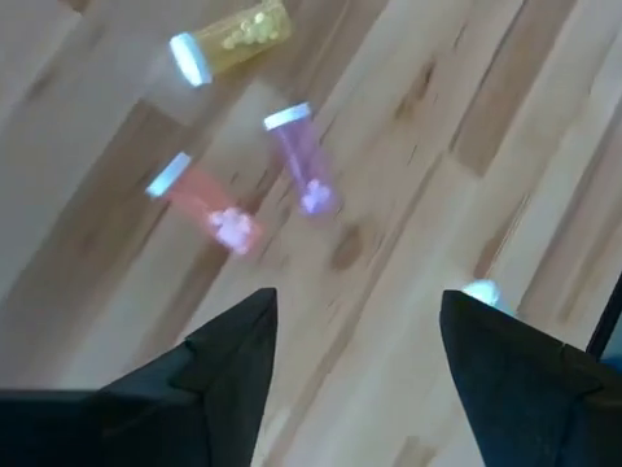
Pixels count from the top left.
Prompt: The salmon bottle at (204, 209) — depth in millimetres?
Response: approx. 247 mm

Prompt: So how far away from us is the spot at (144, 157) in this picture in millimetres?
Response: approx. 235 mm

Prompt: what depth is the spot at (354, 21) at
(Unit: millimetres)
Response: approx. 269 mm

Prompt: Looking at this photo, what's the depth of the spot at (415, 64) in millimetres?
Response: approx. 285 mm

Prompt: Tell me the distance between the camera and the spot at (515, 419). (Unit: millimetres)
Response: approx. 71 mm

